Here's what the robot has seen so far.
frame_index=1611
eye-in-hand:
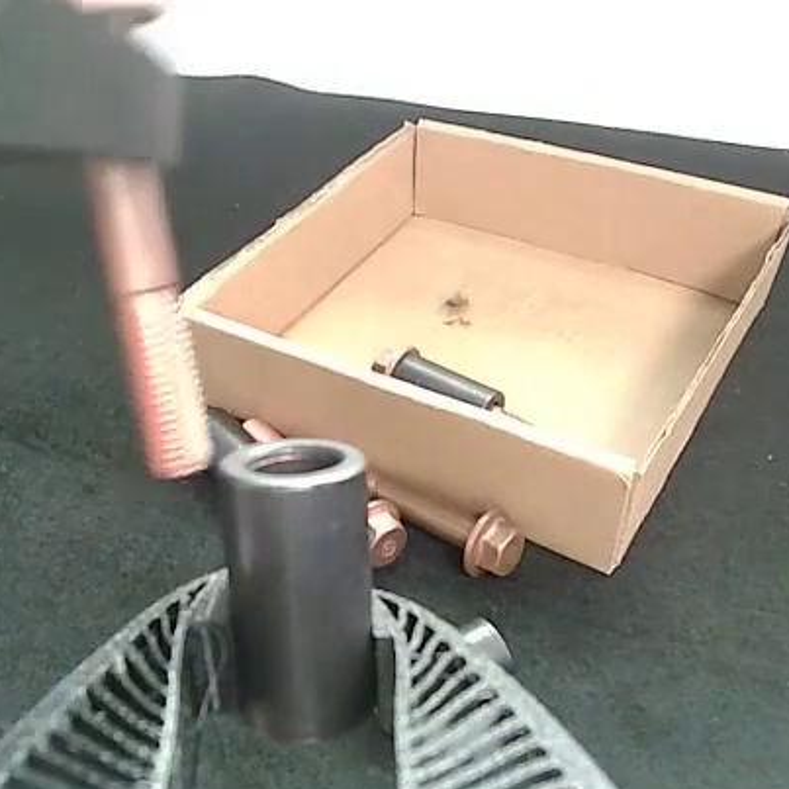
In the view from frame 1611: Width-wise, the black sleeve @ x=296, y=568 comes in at 1.9 cm.
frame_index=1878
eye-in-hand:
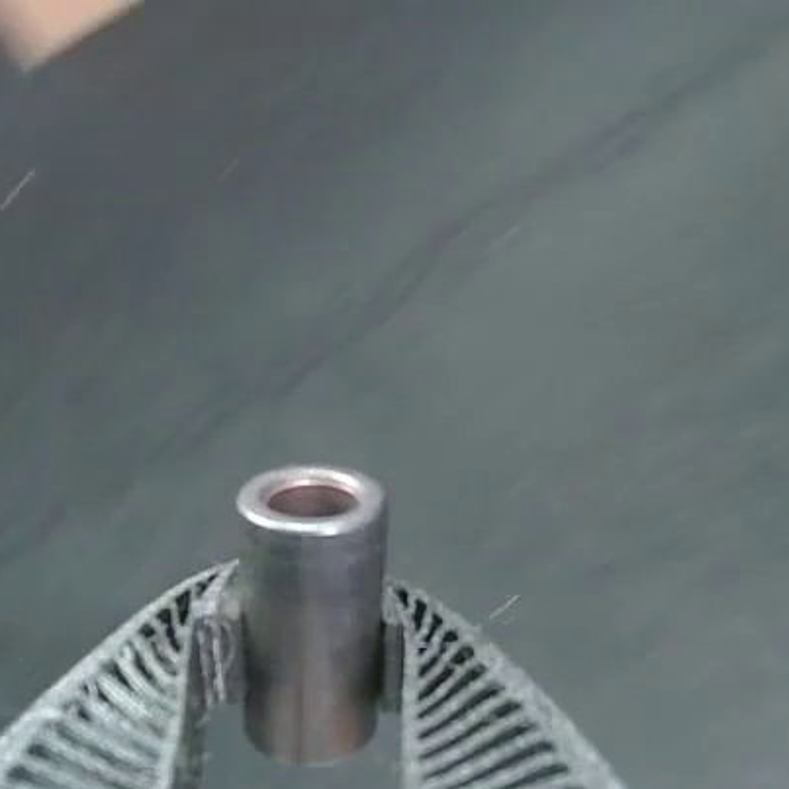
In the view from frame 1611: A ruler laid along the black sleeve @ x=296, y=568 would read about 3.9 cm.
